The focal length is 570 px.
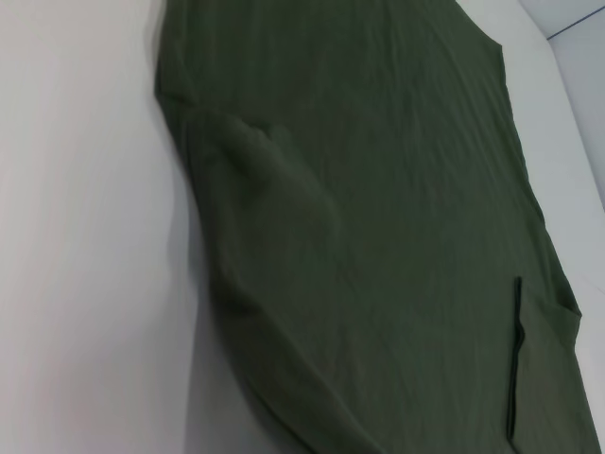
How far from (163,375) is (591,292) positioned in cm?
67.0

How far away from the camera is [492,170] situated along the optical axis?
24.48 inches

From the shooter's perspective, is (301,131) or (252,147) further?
(301,131)

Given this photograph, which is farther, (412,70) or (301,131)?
(412,70)

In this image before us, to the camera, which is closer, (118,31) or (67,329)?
(67,329)

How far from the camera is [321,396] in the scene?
282 mm

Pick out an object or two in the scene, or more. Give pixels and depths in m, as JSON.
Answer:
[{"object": "shirt", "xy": [397, 190], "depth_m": 0.438}]

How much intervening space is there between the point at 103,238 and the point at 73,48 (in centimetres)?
8.9

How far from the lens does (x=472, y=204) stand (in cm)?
54.1

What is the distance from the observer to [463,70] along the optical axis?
0.669m

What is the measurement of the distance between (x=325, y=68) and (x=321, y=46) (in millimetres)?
20

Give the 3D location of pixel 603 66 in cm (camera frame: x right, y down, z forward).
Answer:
(56.9, -30.5, 107.7)

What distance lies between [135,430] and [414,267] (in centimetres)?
24.9

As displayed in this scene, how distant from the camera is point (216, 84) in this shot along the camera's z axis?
0.313 metres

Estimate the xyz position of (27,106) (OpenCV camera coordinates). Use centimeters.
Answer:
(-10.5, -4.9, 22.9)

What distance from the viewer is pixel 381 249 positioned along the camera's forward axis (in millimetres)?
386

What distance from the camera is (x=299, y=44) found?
1.330ft

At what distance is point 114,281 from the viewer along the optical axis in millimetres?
228
